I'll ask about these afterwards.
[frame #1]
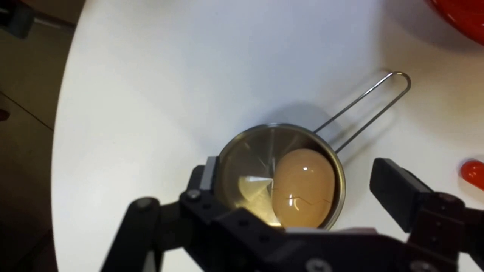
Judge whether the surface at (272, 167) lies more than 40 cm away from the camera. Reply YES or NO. NO
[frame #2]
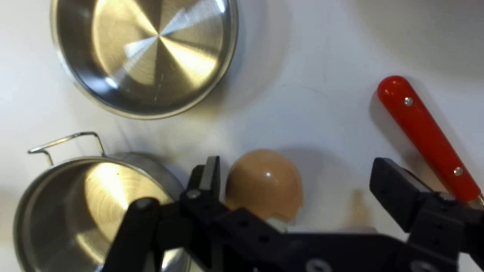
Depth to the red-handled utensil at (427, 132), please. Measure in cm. 15.7 cm
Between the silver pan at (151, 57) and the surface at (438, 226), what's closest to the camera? The surface at (438, 226)
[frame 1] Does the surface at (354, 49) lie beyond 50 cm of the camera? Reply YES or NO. NO
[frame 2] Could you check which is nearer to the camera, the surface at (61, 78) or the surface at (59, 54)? The surface at (59, 54)
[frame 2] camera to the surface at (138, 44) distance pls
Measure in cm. 16.9 cm
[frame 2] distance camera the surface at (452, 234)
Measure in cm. 8.9 cm
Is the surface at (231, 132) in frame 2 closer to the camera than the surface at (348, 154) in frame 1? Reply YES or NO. YES
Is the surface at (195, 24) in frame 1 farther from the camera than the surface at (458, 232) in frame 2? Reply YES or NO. YES
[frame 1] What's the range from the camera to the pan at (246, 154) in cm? 20.5 cm
